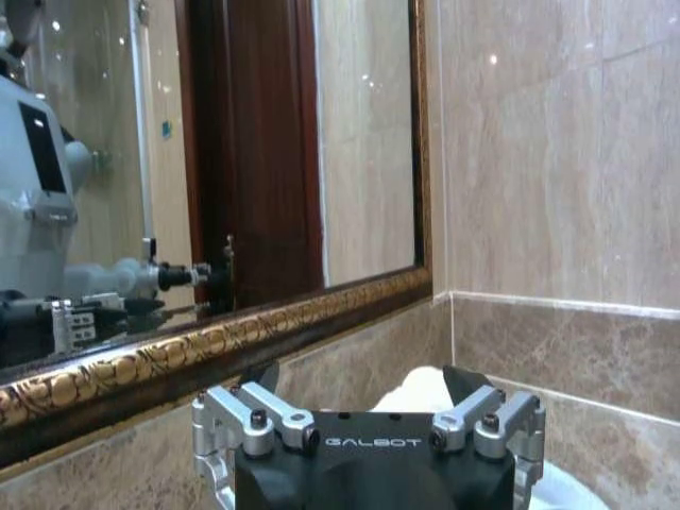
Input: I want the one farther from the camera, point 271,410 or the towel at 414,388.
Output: towel at 414,388
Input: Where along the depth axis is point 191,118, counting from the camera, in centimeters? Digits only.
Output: 141.2
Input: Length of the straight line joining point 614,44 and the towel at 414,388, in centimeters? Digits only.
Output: 51.8
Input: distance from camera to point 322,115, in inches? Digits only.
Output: 37.4
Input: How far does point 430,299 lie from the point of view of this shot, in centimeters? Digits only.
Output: 65.7
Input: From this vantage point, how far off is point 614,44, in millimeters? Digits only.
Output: 536
